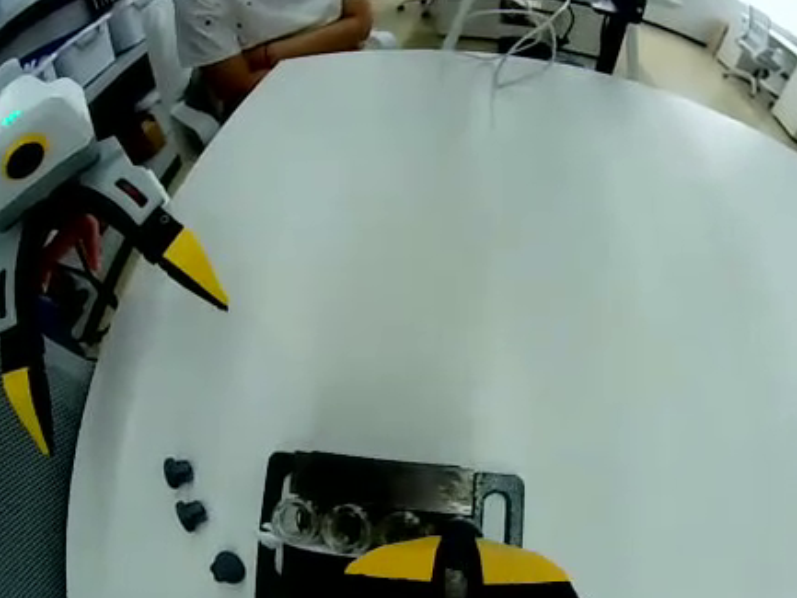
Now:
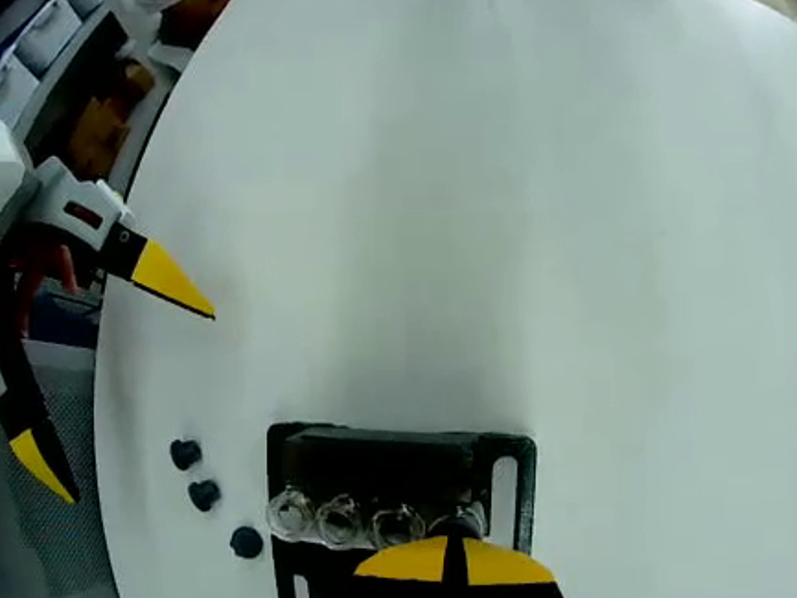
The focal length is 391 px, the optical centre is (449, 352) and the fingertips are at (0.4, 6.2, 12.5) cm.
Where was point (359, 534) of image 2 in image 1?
[367, 539]
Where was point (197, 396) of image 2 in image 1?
[196, 417]
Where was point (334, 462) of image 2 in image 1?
[340, 474]
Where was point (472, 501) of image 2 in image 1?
[472, 515]
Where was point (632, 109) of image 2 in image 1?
[605, 203]
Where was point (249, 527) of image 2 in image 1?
[232, 552]
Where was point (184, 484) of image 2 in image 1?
[172, 502]
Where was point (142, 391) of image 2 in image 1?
[139, 407]
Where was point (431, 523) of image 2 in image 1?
[440, 525]
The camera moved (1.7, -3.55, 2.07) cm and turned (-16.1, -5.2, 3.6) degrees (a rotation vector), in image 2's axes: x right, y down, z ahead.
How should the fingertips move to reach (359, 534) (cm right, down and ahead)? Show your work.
Same point in image 1: (367, 539)
Lens distortion: noticeable, but triangulation still works here
Without the rotation = (367, 539) rotated by (16.1, 5.2, -3.6) degrees = (416, 419)
Shift in y = 419 - 534 = -115 px
Pixels from centre = 419 - 352 = 67 px
Depth = (focal length * move down - pixels from centre * move ahead) / shift = (391 * (-3.55) - 67 * 2.07) / (-115) = (-1388.05 - 138.69) / (-115) = -1526.74 / (-115) = 13.3 cm
Right of the camera: about -3.4 cm
Down from the camera: about 6.8 cm
Offset = (right, down, depth) - fingertips = (-3.4, 6.8, 13.3) - (0.4, 6.2, 12.5) = (-3.8, 0.6, 0.8) cm
Between the fingers? maybe
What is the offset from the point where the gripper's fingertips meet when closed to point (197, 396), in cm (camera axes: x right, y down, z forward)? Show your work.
Same point in image 1: (196, 417)
Lens distortion: too large to triangulate
Estimated depth: about 19.7 cm
Right of the camera: about -15.0 cm
Down from the camera: about 2.6 cm
Offset = (right, down, depth) - fingertips = (-15.0, 2.6, 19.7) - (0.4, 6.2, 12.5) = (-15.4, -3.6, 7.2) cm
Between the fingers? no
